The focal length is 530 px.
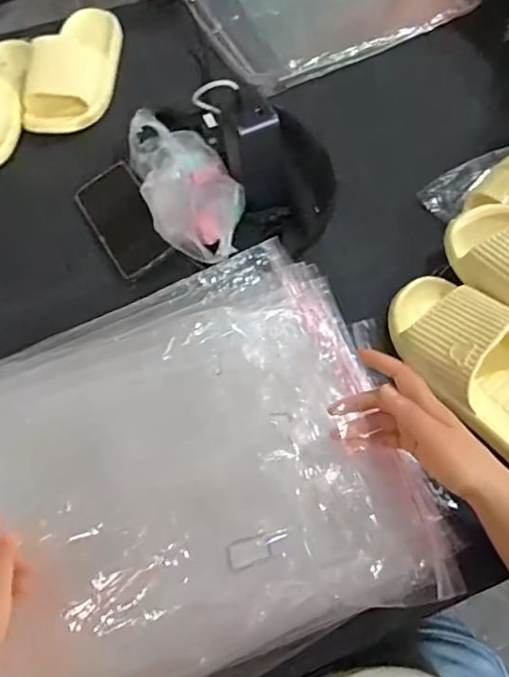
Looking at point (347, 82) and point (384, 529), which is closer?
point (384, 529)

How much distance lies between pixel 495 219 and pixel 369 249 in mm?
139

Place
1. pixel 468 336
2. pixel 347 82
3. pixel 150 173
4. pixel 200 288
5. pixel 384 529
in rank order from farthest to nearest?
pixel 347 82
pixel 150 173
pixel 200 288
pixel 468 336
pixel 384 529

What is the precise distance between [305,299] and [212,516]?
9.39 inches

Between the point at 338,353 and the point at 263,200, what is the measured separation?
21.5 cm

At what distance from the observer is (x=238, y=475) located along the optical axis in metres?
0.49

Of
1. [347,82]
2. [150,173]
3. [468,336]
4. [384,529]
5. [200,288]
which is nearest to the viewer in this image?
[384,529]

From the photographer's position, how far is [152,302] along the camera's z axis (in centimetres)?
56.7

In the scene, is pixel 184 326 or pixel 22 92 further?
pixel 22 92

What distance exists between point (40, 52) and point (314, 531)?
0.77 meters

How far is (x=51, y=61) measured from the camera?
79.8cm

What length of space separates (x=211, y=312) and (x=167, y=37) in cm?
53.8

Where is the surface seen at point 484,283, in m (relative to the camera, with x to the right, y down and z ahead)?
(0.237, -0.056, 0.540)

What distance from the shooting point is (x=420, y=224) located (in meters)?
0.63

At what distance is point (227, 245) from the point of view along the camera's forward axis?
57.4 cm

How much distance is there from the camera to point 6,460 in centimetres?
47.7

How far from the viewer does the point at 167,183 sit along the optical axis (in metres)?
0.61

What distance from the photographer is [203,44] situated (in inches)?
32.84

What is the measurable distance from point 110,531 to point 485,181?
1.831 feet

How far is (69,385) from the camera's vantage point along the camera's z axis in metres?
0.52

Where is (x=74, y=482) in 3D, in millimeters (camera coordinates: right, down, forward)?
(-157, 128, 474)

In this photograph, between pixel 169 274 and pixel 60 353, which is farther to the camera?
pixel 169 274

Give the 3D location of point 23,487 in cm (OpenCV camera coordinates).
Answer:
(-19.8, 12.9, 46.6)
